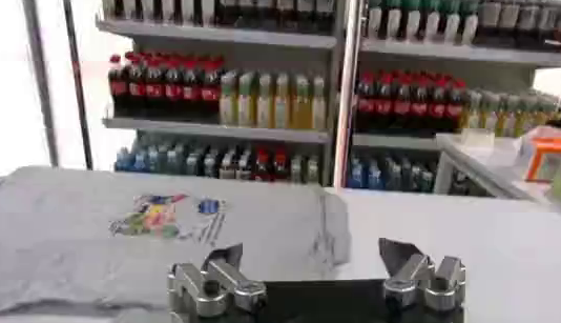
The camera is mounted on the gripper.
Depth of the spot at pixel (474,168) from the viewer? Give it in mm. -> 960 millimetres
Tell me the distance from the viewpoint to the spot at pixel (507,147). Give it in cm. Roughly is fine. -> 106 centimetres
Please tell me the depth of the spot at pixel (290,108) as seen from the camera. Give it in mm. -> 1398 millimetres
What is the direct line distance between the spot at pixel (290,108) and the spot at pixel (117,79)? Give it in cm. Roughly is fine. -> 68 centimetres
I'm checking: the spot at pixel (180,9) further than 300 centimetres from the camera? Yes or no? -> No
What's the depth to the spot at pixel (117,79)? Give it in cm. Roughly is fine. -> 141 centimetres
